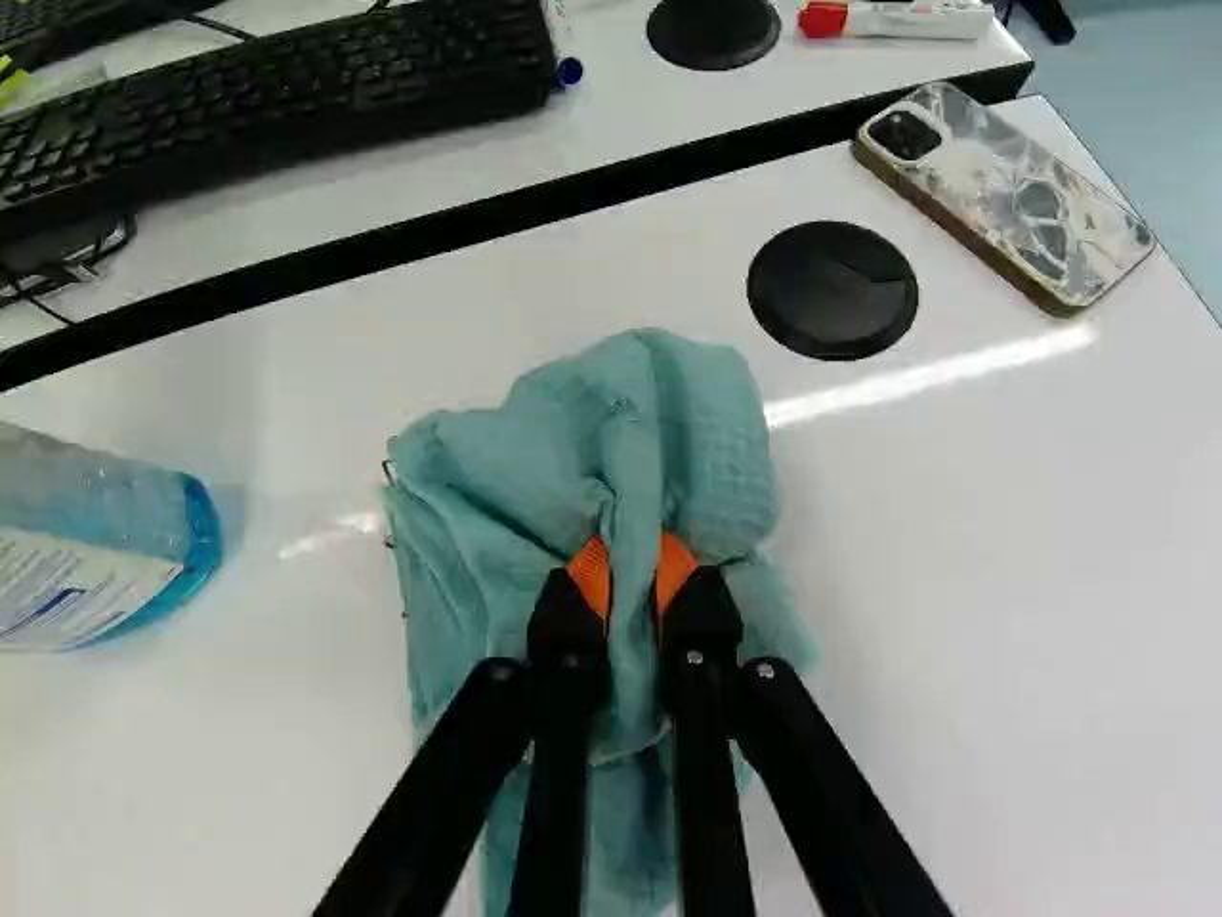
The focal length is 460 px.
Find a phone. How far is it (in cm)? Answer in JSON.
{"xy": [1009, 197], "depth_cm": 24.9}
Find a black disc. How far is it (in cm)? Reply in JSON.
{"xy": [833, 291], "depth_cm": 24.7}
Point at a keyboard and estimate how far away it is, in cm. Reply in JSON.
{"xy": [287, 106], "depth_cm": 27.0}
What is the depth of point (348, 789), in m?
0.19
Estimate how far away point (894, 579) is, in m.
0.20
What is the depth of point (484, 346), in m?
0.25
